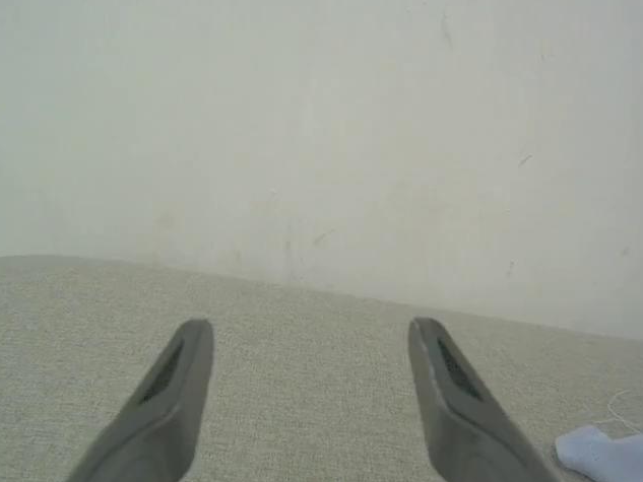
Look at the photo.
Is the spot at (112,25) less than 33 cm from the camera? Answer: no
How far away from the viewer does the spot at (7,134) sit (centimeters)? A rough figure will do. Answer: 54 cm
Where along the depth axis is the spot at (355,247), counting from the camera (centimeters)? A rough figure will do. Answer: 58 cm
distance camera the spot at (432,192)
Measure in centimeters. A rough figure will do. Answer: 55 cm
